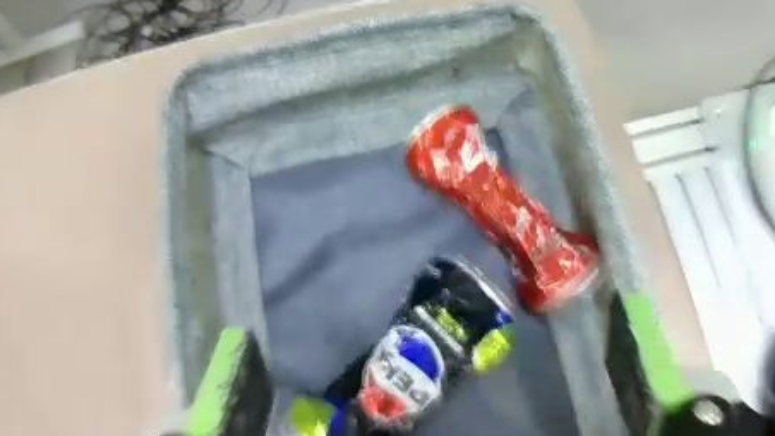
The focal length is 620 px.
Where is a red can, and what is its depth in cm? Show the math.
Location: (501, 206)
Opposite edges: (425, 119), (576, 293)
Span in the image = √((576 - 425)² + (293 - 119)²) = 230 px
Actual span ≈ 12.6 cm
Depth = focal length × actual span / span in the image = 620 × 12.6 / 230 = 34.0 cm
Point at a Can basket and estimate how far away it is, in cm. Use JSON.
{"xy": [201, 127], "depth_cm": 35.0}
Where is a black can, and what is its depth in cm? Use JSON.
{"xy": [403, 371], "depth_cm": 28.9}
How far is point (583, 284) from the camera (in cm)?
31.5
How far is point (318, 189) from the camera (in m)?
0.38
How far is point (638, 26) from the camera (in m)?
1.37
